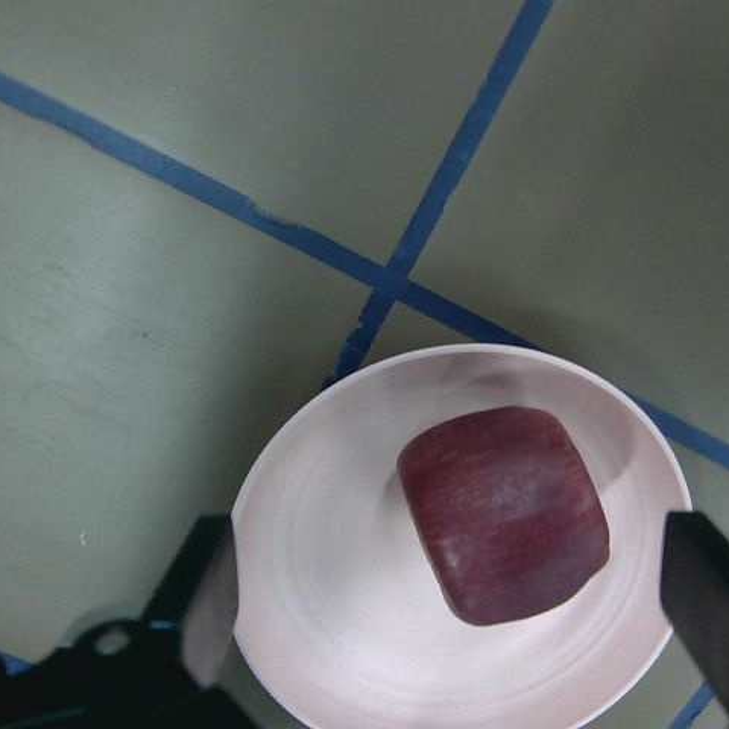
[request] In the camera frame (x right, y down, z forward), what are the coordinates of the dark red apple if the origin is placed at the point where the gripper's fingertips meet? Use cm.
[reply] (2.4, 0.5, 8.1)
